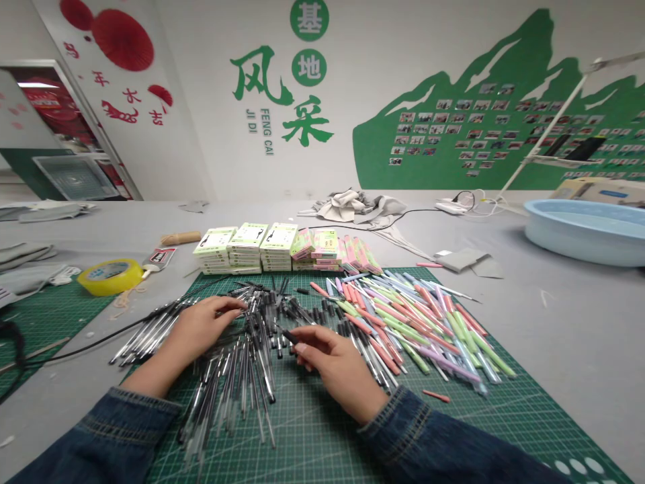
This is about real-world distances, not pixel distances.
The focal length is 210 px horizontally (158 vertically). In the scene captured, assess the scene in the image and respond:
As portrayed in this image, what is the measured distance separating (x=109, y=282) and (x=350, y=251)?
59.8 cm

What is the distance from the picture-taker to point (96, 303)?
0.452m

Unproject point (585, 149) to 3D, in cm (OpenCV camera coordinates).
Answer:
(103.1, -47.7, 86.1)

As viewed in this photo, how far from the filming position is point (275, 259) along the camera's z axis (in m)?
0.525

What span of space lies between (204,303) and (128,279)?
0.331 m

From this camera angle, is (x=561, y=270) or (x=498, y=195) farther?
(x=498, y=195)

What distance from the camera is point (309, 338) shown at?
0.314 m

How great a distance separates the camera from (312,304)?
44.9 cm

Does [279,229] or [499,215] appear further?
[499,215]

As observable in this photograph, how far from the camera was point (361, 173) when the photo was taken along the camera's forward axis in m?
3.101

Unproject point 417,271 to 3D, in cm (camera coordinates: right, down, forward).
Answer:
(25.9, 10.5, 58.6)

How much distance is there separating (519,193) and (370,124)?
204.1 centimetres

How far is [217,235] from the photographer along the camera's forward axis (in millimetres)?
553

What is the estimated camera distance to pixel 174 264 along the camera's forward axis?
0.588 metres

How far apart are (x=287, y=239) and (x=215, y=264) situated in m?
0.202

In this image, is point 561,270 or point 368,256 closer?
point 368,256

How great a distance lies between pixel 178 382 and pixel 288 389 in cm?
16.7

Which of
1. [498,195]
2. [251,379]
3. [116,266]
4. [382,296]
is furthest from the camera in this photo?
[498,195]

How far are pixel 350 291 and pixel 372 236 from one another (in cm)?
34.9

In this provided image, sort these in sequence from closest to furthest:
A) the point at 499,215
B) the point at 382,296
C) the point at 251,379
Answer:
1. the point at 251,379
2. the point at 382,296
3. the point at 499,215

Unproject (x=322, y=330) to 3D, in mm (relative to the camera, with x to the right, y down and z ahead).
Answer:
(0, 166, 298)

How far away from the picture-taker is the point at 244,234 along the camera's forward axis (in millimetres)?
548

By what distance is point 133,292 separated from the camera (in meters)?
0.482
